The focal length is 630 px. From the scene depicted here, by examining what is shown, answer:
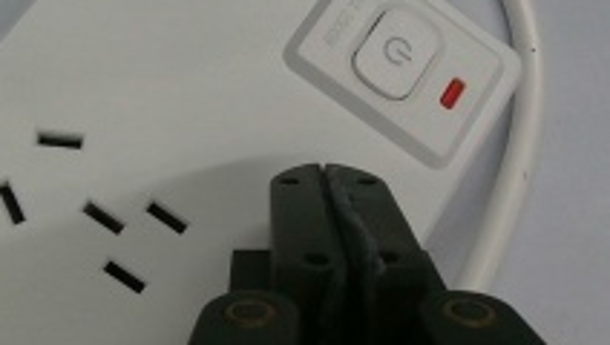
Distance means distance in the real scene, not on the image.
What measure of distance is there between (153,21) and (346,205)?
2.14 inches

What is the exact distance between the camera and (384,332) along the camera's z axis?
0.076m

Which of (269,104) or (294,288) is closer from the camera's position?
(294,288)

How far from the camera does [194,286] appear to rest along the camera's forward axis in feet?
0.353

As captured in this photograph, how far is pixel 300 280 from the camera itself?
76mm

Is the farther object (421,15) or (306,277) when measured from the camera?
(421,15)

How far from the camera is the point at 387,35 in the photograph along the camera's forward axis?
124mm

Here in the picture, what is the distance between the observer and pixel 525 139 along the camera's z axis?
0.481ft

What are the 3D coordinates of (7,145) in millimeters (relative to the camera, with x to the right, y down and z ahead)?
(-52, -5, 106)

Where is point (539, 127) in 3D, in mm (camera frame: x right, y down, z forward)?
(55, -10, 149)

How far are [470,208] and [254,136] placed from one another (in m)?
0.060

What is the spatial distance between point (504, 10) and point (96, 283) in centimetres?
11.8

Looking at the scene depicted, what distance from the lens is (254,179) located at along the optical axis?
0.114 metres

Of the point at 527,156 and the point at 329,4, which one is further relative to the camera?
the point at 527,156

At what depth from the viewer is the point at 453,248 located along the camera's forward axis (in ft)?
0.475

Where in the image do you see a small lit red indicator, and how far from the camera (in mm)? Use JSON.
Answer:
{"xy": [453, 96], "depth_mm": 125}

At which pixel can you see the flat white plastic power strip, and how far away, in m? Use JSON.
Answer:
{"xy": [27, 156], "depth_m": 0.107}

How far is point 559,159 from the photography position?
0.512 feet
